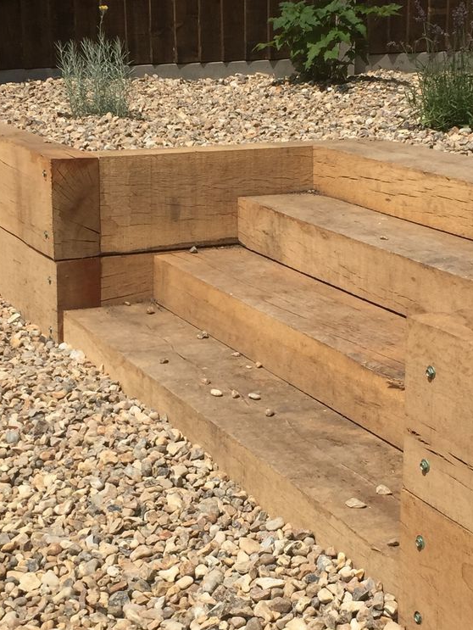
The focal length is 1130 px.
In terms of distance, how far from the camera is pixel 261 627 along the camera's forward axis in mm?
2701

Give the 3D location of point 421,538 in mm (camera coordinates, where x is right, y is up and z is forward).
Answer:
(412, -498, 2498)

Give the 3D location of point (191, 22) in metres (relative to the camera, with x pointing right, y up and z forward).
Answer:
(-0.31, 2.04, 7.86)

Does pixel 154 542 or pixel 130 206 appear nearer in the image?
pixel 154 542

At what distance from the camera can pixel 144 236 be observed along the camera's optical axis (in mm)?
4822

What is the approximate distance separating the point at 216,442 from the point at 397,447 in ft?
1.86

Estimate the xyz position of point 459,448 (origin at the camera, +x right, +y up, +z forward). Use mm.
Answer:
(462, -277, 2323)

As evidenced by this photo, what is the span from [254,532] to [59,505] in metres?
0.62

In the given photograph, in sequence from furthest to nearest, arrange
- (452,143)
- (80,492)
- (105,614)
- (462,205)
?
(452,143) > (462,205) > (80,492) > (105,614)

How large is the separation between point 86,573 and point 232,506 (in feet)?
1.63

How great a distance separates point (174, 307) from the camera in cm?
477

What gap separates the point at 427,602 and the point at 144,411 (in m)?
1.67

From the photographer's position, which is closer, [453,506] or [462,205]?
[453,506]

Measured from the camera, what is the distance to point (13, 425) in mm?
3973

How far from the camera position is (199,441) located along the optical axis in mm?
3626

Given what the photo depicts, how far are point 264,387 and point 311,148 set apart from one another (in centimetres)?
163

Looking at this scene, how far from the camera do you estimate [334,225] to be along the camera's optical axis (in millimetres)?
4429

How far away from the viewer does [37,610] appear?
2838mm

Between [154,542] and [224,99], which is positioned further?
[224,99]

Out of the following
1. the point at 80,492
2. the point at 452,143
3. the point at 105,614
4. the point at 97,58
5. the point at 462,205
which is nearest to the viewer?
the point at 105,614

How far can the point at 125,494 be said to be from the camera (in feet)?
11.2

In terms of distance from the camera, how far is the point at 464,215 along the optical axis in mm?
4210

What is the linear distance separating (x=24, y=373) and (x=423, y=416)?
239 centimetres
